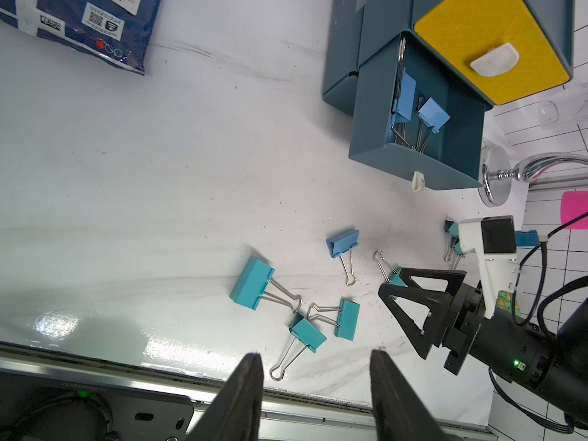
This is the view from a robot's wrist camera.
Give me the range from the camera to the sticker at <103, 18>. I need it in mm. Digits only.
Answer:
226
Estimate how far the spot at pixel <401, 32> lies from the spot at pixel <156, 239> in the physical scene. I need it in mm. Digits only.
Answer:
311
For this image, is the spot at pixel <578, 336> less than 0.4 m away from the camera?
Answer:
Yes
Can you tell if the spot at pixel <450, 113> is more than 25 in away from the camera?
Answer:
No
